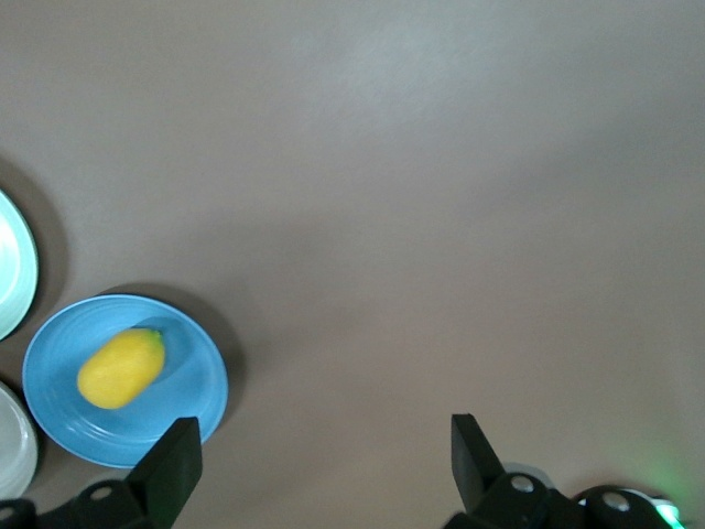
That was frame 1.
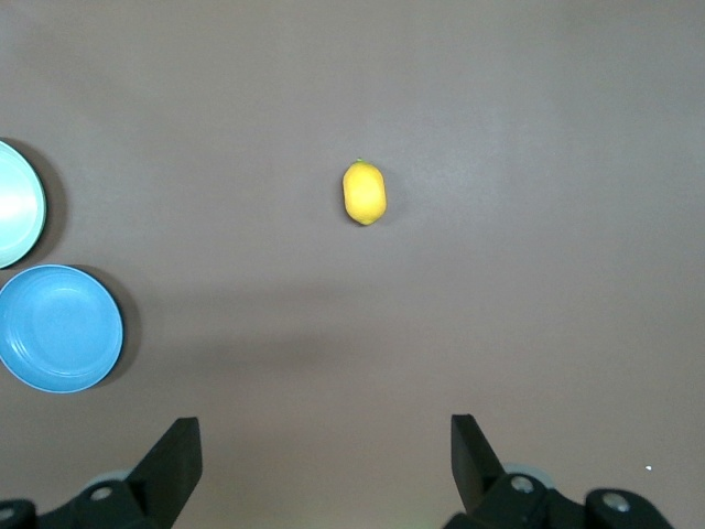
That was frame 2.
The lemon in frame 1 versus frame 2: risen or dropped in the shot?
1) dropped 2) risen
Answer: 1)
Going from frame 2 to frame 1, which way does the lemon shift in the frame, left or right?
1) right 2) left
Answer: 2)
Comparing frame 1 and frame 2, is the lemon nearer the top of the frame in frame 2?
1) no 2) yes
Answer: 2)
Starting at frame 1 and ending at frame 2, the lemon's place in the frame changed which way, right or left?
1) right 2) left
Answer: 1)
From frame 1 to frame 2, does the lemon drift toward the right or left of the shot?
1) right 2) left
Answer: 1)
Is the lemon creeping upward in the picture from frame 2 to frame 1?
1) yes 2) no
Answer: 2)
